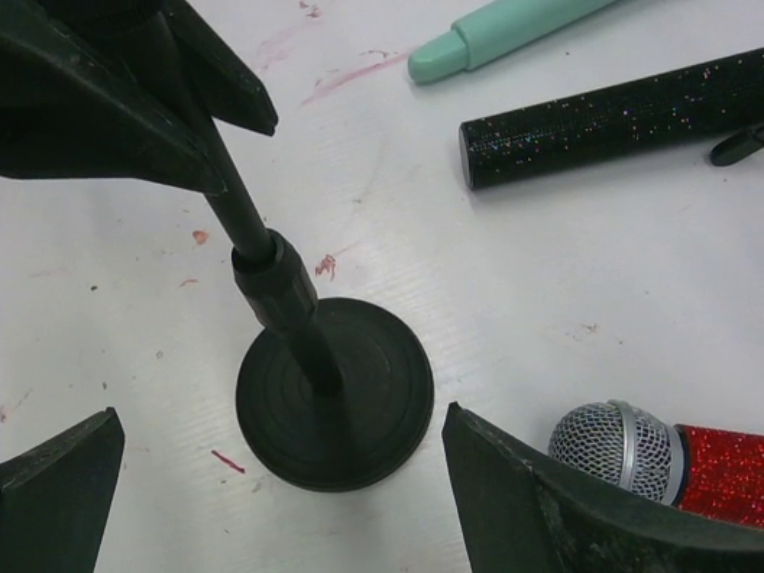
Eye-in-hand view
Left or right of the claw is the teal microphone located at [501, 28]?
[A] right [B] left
[A] right
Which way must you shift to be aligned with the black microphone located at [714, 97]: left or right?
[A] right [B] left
[A] right
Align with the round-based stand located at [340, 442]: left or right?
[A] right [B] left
[A] right
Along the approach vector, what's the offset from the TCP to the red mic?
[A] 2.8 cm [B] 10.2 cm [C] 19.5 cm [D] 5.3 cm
[A] 2.8 cm
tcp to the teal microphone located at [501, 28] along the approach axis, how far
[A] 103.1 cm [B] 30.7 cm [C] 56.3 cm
[B] 30.7 cm
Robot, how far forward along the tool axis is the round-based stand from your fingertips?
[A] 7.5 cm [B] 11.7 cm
[A] 7.5 cm
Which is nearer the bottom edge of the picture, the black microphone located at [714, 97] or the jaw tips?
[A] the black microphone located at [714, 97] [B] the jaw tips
[B] the jaw tips
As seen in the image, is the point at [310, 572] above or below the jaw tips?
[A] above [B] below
[B] below
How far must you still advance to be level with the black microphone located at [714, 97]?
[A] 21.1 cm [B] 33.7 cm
[A] 21.1 cm
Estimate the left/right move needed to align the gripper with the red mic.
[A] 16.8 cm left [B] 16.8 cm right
[B] 16.8 cm right
